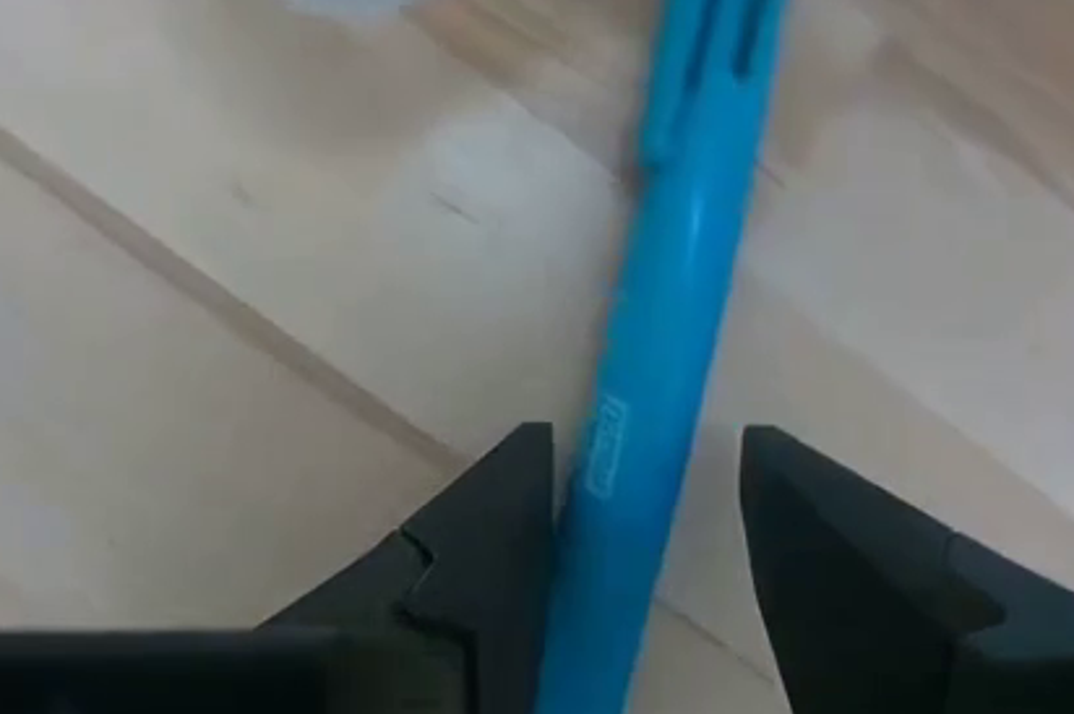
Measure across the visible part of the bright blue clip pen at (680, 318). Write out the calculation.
Physical span ≈ 1.4 cm
Edge pixels: (614, 305), (719, 326)
Span in the image = √((719 - 614)² + (326 - 305)²) = 107 px
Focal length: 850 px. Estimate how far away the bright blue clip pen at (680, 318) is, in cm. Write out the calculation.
Depth = focal length · physical span / span in the image = 850 · 1.4 / 107 = 11.1 cm
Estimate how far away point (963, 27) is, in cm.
12.8
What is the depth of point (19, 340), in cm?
10.5
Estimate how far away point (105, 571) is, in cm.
10.3
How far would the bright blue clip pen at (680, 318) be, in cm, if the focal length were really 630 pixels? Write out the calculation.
Depth = focal length · physical span / span in the image = 630 · 1.4 / 107 = 8.2 cm
